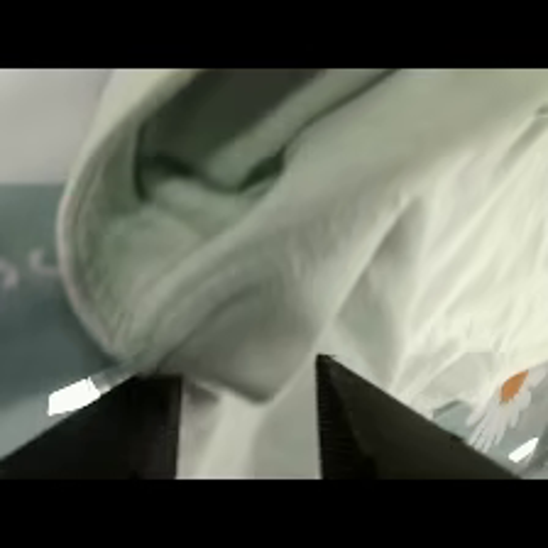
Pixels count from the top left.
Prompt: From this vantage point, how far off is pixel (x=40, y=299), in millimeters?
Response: 134 mm

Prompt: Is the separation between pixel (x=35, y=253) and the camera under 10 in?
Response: yes

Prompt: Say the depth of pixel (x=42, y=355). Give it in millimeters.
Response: 141 mm

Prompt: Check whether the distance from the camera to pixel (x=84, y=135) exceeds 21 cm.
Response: no

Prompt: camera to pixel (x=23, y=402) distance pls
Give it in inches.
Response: 5.6 in

